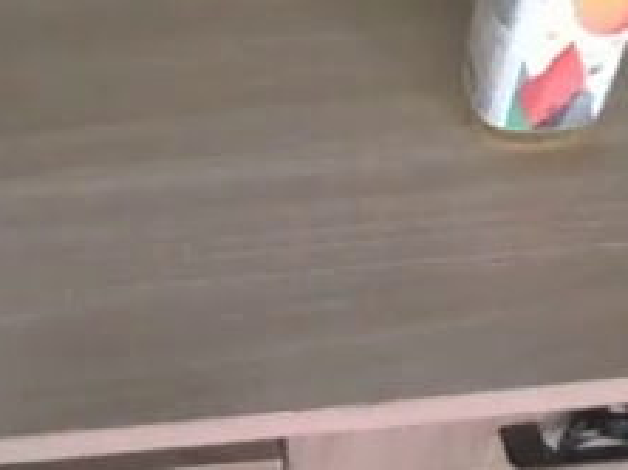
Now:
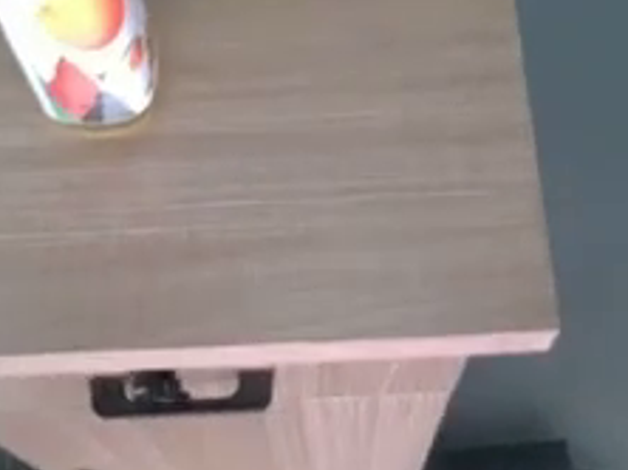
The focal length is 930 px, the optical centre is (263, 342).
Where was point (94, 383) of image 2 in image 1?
[505, 432]
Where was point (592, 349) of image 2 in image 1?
out of view
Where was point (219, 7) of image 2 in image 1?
out of view
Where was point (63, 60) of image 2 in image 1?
[570, 48]
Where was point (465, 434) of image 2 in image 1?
out of view
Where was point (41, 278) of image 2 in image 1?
[515, 304]
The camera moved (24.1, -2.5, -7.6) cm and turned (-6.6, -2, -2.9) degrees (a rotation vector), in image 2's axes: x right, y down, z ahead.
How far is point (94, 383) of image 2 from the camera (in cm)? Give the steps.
Match in image 1: (505, 432)
Lens distortion: small
Without the rotation = (505, 432) rotated by (6.6, 2, 2.9) degrees = (536, 338)
Disparity in x = 536 - 94 = 442 px
Pixels from centre = 536 - 263 = 273 px
Depth = (focal length * move right - pixels from centre * move ahead) / disparity = (930 * 24.1 - 273 * (-7.6)) / 442 = (22413 - (-2074.8)) / 442 = 24487.8 / 442 = 55.4 cm
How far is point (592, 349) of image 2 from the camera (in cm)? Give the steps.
Match in image 1: out of view, so can't triangulate
Depth ≈ 121.8 cm
